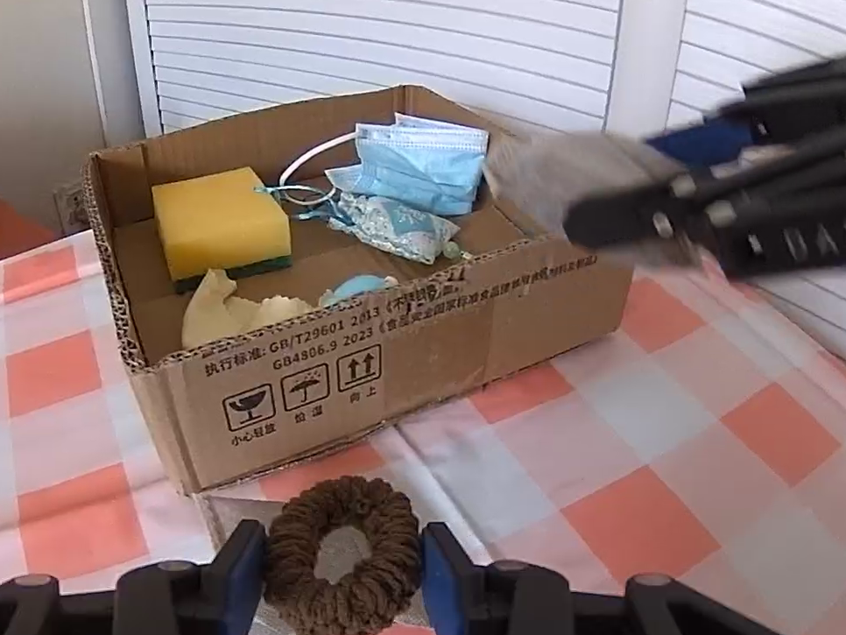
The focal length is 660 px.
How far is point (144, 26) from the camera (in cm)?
84.8
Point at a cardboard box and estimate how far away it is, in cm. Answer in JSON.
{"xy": [237, 407], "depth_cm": 25.0}
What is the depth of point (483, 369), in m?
0.30
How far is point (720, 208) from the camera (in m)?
0.14
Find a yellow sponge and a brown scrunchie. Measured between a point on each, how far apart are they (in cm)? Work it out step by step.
Yellow sponge: pixel (213, 222), depth ≈ 35.2 cm
Brown scrunchie: pixel (349, 610), depth ≈ 12.5 cm
Gap across the image ≈ 15.2 cm
Depth gap = 35.2 - 12.5 = 22.7 cm
Total distance = sqrt(gap across the image^2 + depth gap^2) = sqrt(15.2^2 + 22.7^2) = 27.3 cm
